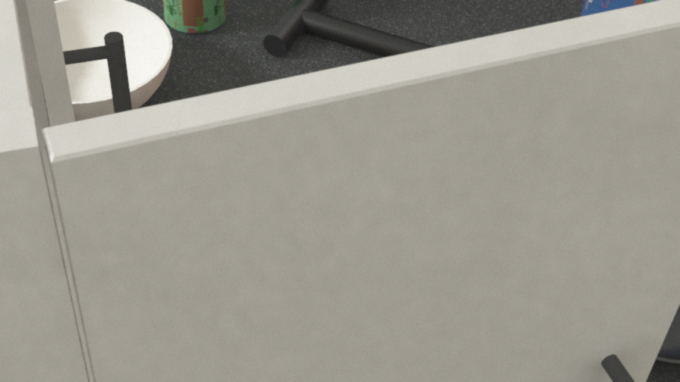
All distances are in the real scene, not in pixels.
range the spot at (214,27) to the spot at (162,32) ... 4 in
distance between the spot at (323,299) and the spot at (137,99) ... 25 in
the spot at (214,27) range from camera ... 43 in
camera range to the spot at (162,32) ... 40 in
